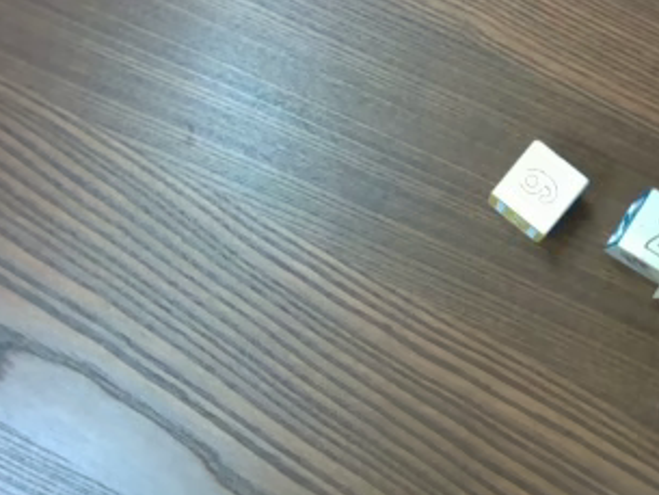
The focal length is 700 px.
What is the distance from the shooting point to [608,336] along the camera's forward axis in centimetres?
30.9

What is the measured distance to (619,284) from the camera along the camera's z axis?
0.310 m

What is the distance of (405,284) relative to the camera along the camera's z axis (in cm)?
32.7

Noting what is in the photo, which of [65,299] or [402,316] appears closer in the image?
[402,316]

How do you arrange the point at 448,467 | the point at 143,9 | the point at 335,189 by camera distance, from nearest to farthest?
the point at 448,467, the point at 335,189, the point at 143,9

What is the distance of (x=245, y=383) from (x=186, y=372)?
2.9cm

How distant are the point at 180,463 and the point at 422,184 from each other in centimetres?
17.6

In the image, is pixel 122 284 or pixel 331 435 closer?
pixel 331 435

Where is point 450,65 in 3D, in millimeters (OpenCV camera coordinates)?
(58, -85, 334)

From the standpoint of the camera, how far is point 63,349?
1.158 feet

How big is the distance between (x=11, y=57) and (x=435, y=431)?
0.913 feet

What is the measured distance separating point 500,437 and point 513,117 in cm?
14.9

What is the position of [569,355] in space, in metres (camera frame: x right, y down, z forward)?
(0.110, 0.049, 0.311)

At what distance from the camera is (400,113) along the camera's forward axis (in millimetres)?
335

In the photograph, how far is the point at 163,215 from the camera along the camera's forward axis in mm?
351

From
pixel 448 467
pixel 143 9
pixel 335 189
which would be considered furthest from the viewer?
pixel 143 9

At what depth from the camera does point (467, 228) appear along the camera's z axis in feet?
1.066

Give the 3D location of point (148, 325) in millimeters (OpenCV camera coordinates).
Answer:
(-87, 38, 347)

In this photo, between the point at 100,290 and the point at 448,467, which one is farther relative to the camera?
the point at 100,290

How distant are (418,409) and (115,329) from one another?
15.1 centimetres

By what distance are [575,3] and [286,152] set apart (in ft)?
0.502

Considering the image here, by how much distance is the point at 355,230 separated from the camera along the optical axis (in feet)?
1.095

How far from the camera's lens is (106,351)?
1.145ft
